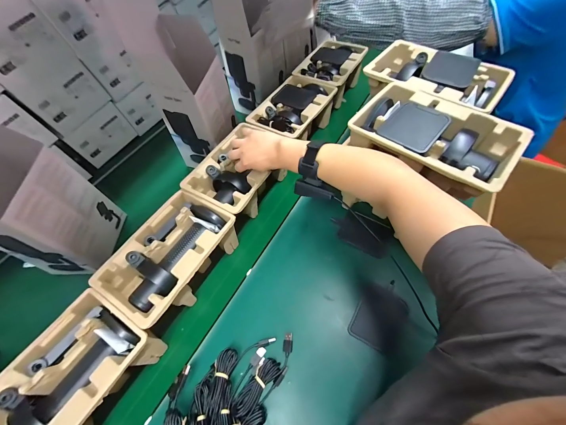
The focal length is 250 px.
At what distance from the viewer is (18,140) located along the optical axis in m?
0.471

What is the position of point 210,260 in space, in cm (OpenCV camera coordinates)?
(-15.3, 10.0, 52.6)

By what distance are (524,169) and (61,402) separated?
38.66 inches

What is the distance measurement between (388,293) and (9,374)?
591 millimetres

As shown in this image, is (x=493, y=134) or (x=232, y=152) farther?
(x=232, y=152)

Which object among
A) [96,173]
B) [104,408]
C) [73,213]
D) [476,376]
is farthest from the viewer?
[96,173]

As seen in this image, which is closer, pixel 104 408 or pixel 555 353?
pixel 555 353

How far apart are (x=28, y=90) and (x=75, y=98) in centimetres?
8.4

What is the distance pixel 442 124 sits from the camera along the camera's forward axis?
0.389m

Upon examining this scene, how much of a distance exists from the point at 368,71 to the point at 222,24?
37.9cm

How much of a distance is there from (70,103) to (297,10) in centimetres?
57.5

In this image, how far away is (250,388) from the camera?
0.387 metres

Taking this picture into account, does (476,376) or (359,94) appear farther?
(359,94)

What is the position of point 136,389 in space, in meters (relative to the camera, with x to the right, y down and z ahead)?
(-0.248, 0.301, 0.424)

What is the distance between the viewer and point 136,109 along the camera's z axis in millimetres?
711

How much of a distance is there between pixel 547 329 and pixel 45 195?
2.065 ft

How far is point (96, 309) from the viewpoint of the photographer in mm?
409

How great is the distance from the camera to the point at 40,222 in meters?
0.395

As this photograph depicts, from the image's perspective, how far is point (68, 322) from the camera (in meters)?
0.389

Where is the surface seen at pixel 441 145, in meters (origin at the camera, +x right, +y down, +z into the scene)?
(0.233, -0.099, 0.368)

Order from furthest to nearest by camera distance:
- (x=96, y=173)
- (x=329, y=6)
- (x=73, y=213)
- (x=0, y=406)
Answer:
(x=96, y=173) → (x=329, y=6) → (x=73, y=213) → (x=0, y=406)

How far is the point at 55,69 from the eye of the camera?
1.740ft

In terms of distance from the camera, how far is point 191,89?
472mm
